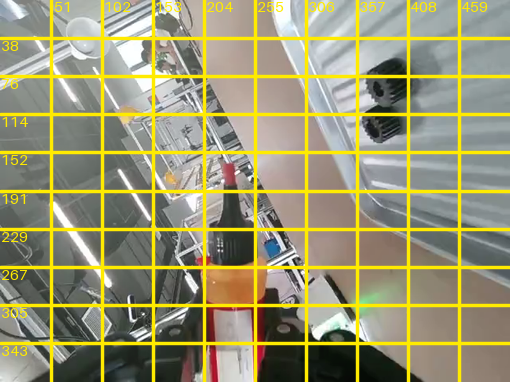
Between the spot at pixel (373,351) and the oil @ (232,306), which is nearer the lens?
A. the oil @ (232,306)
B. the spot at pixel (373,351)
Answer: B
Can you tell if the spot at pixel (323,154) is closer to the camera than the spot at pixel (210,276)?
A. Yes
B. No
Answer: B
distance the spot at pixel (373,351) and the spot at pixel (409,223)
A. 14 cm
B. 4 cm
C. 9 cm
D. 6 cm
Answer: A
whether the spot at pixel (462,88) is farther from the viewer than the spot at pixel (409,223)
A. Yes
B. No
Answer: B
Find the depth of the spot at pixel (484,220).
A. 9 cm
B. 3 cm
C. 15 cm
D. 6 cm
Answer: C
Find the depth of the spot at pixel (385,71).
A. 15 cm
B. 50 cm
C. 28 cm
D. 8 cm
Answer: A
